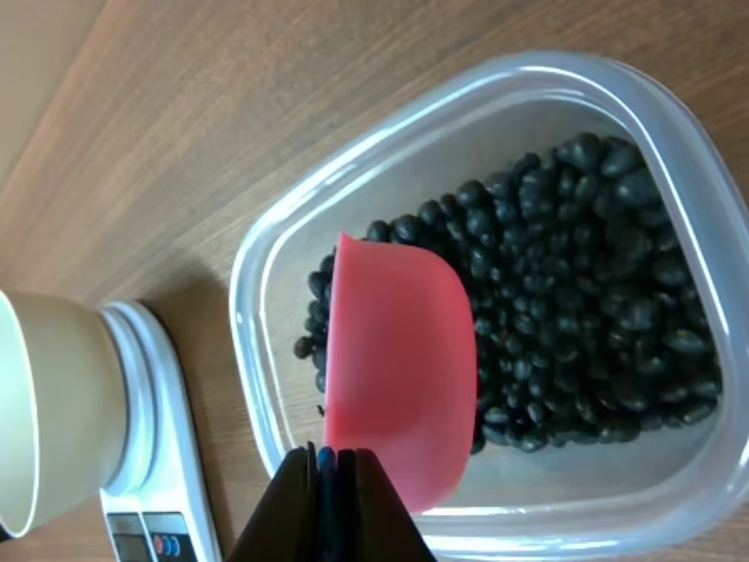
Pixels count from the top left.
Distance between end-effector fingertips and the pink scoop?
Answer:
2.8 centimetres.
How far ahead of the fingertips is the scale near (156, 504), measured along the gripper's pointing direction?
Answer:
20.8 centimetres.
How should I move, left or right, to get my gripper in line with the scale near (156, 504)?
Answer:
Left.
How much do I need to move up or down, in my own frame, to center the gripper on the scale near (156, 504)?
Answer:
23.4 centimetres down.
